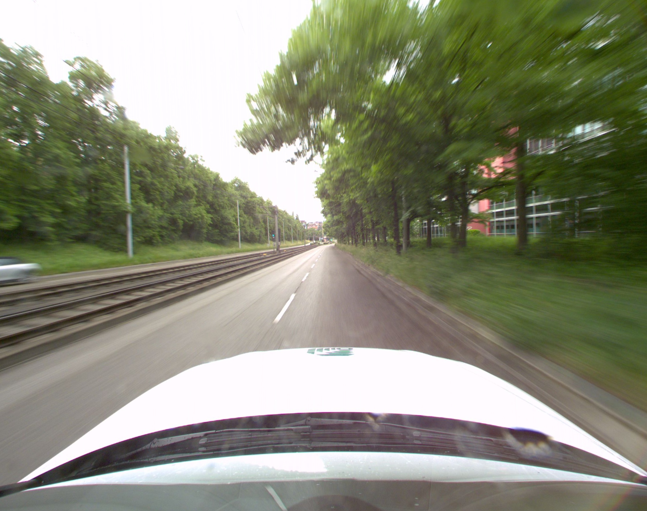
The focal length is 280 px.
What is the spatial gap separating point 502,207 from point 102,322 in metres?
47.9

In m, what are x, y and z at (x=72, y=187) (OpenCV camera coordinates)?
(-22.60, -6.13, 25.27)

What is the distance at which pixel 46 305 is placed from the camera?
7.68m

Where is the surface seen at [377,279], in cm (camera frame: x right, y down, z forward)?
(220, 95, 1148)

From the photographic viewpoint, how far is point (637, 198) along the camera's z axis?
899 centimetres

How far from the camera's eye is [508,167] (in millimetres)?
18379

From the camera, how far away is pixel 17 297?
9.52 metres

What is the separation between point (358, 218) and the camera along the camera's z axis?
114 feet

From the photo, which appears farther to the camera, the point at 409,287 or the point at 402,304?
the point at 409,287

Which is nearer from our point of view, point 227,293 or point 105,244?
point 227,293

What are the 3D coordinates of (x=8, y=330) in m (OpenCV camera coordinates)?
(-6.11, 1.41, 5.59)

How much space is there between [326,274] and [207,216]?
127 feet

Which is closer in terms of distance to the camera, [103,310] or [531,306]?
[531,306]

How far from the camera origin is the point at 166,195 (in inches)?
1485

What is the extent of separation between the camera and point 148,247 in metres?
33.1

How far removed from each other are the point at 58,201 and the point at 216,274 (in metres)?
19.6

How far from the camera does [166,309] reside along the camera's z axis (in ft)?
22.7

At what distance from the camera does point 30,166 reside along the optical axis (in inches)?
780

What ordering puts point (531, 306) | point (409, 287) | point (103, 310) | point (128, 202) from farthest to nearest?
point (128, 202) → point (409, 287) → point (103, 310) → point (531, 306)

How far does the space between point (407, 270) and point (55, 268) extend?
22795 millimetres

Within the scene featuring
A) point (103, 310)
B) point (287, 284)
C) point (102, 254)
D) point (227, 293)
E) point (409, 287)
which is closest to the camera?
point (103, 310)

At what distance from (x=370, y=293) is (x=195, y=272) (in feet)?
38.1

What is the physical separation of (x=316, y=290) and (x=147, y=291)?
5954 mm
